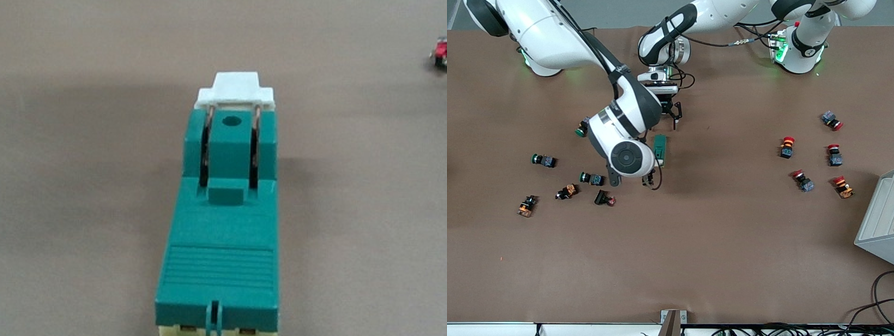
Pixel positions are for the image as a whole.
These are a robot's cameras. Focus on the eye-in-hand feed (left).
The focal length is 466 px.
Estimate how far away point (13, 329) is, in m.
0.184
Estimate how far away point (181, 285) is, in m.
0.164
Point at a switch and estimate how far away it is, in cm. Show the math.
Location: (223, 238)
Opposite edges: (174, 213), (278, 213)
Span in pixels = 278 - 174 = 104 px
Actual span ≈ 4.2 cm
Depth = focal length × actual span / span in pixels = 466 × 4.2 / 104 = 18.8 cm
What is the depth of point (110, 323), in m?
0.186
